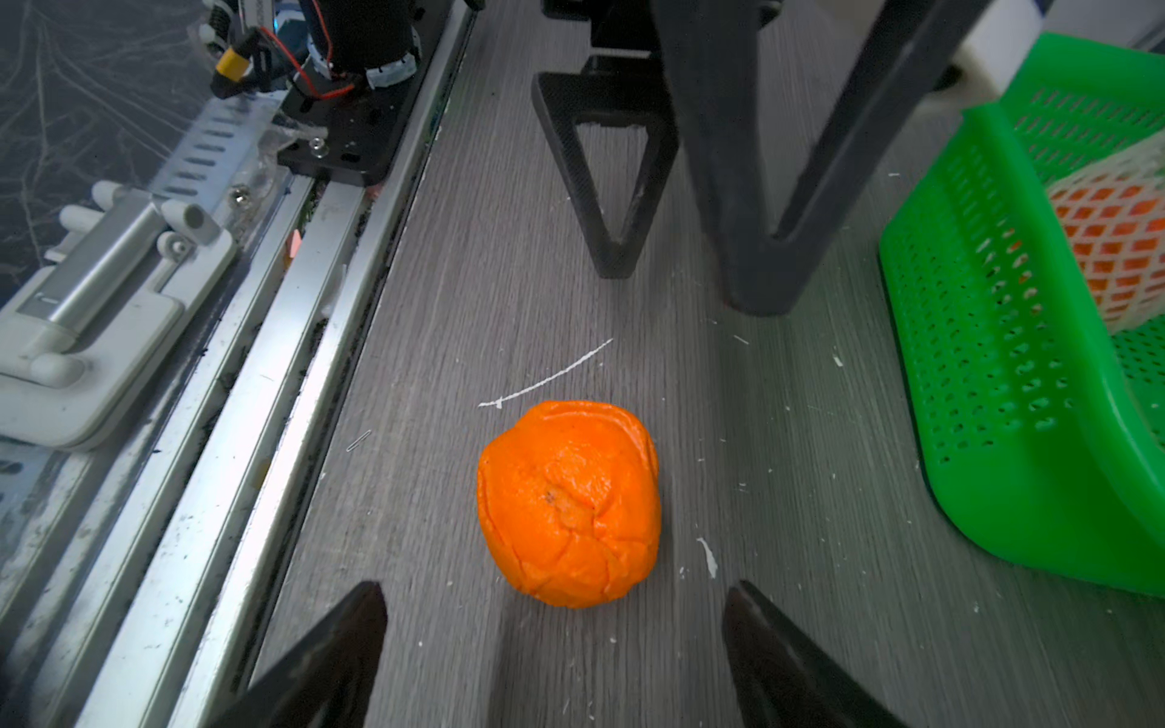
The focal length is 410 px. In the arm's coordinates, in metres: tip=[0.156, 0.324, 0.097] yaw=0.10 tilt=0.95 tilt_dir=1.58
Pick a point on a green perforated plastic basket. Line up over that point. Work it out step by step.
Green perforated plastic basket: at (1037, 398)
Going straight down, the gripper lands at: (548, 599)
Offset right in the picture ≈ 0.178 m
Offset up in the picture ≈ 0.064 m
Picture right, in the arm's axes = (cos(yaw), sin(yaw)) = (cos(0.10), sin(0.10)) = (0.995, 0.100)
Picture up, in the arm's axes = (-sin(yaw), cos(yaw)) = (-0.100, 0.995)
Move = offset right · picture right + offset up · picture up = 0.178 · (0.995, 0.100) + 0.064 · (-0.100, 0.995) = (0.171, 0.081) m
New position = tip + move = (0.156, 0.324) + (0.171, 0.081) = (0.327, 0.405) m
Distance to move = √(0.171² + 0.081²) = 0.189 m
Lined up before the move (within 0.02 m)? 0.189 ≥ 0.02, so no
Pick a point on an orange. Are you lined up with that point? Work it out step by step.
Orange: at (568, 474)
Going straight down, the gripper lands at: (548, 599)
Offset right in the picture ≈ 0.004 m
Offset up in the picture ≈ 0.034 m
Picture right, in the arm's axes = (cos(yaw), sin(yaw)) = (cos(0.10), sin(0.10)) = (0.995, 0.100)
Picture up, in the arm's axes = (-sin(yaw), cos(yaw)) = (-0.100, 0.995)
Move = offset right · picture right + offset up · picture up = 0.004 · (0.995, 0.100) + 0.034 · (-0.100, 0.995) = (0.001, 0.034) m
New position = tip + move = (0.156, 0.324) + (0.001, 0.034) = (0.157, 0.358) m
Distance to move = √(0.001² + 0.034²) = 0.034 m
Lined up (within 0.02 m)? 0.034 ≥ 0.02, so no
